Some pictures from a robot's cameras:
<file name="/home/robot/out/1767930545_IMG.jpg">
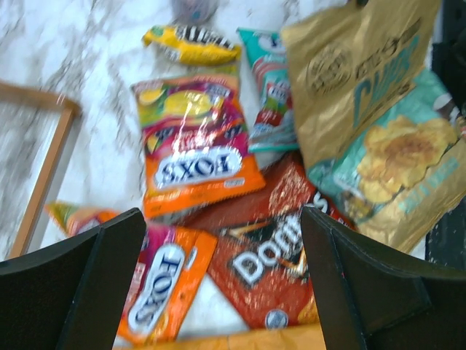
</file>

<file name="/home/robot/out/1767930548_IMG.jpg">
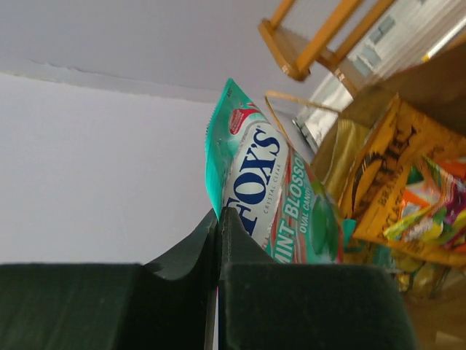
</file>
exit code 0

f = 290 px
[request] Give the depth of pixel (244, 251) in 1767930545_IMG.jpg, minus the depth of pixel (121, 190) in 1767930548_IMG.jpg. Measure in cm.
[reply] -8.4
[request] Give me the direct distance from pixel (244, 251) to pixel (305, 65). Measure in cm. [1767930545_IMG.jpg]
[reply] 18.7
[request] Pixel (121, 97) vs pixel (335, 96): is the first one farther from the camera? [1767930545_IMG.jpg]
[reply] Yes
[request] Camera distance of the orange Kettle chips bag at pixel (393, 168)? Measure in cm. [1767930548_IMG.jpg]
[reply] 34.5
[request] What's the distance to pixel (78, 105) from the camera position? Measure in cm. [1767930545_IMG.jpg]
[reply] 33.7
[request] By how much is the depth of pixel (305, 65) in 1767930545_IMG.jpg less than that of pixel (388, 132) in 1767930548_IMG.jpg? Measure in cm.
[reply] 9.7
